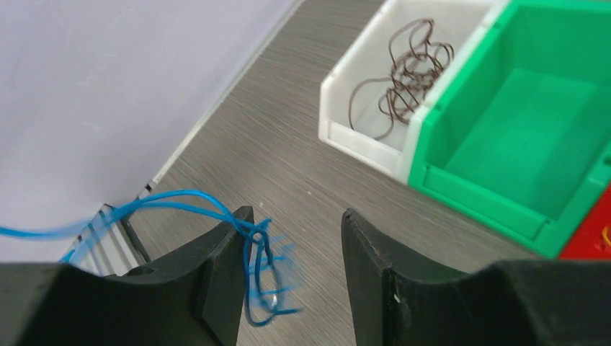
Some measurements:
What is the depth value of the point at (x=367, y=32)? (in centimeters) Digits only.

33.8

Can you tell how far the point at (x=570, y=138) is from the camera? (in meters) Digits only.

0.267

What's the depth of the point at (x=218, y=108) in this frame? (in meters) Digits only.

0.543

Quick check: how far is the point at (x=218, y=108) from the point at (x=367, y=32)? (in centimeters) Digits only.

30.1

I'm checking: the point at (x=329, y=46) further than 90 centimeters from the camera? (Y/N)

N

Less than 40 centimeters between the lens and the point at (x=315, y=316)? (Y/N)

Y

